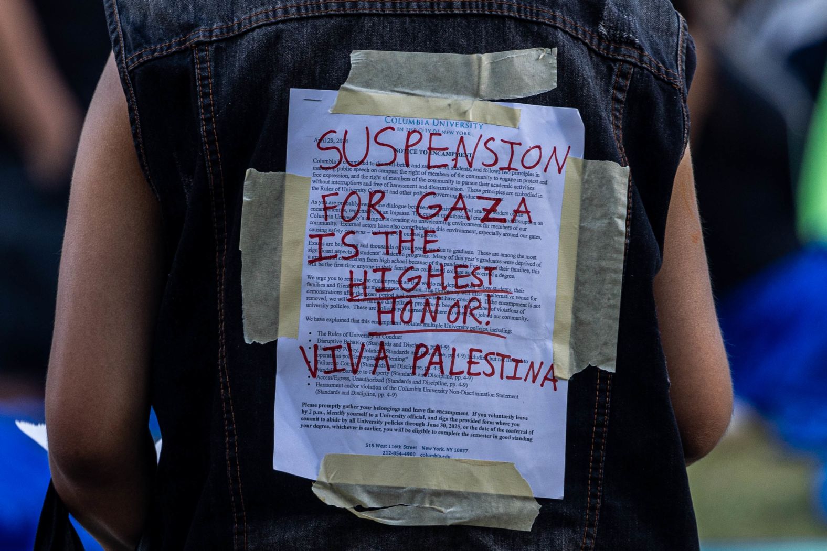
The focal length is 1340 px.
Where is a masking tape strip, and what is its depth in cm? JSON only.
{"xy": [427, 492], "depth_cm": 99.0}
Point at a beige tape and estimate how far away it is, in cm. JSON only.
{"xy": [445, 84], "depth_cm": 98.2}
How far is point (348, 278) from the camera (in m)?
0.98
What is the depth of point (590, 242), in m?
1.00
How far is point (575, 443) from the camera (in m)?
1.01
